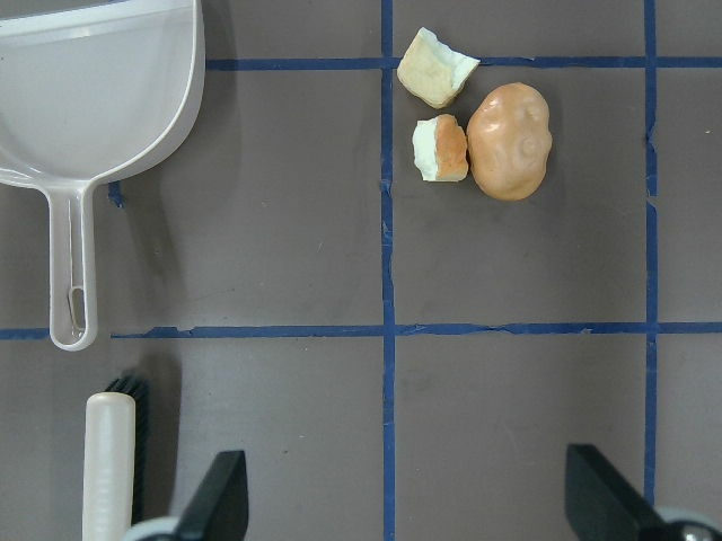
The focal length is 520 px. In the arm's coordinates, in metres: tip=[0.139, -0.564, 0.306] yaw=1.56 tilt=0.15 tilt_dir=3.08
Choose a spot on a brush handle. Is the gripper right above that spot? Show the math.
Brush handle: at (108, 410)
Where the gripper would land: (376, 347)
Error right in the picture ≈ -0.216 m
Error up in the picture ≈ -0.040 m
Picture right, in the arm's axes = (cos(yaw), sin(yaw)) = (cos(1.56), sin(1.56)) = (0.011, 1.000)
Picture up, in the arm's axes = (-sin(yaw), cos(yaw)) = (-1.000, 0.011)
Move = error right × picture right + error up × picture up = -0.216 × (0.011, 1.000) + (-0.040) × (-1.000, 0.011) = (0.038, -0.216) m
New position = tip + move = (0.139, -0.564) + (0.038, -0.216) = (0.177, -0.780) m
Distance to move = √(0.038² + (-0.216)²) = 0.219 m
Lined up (within 0.02 m)? 0.219 ≥ 0.02, so no
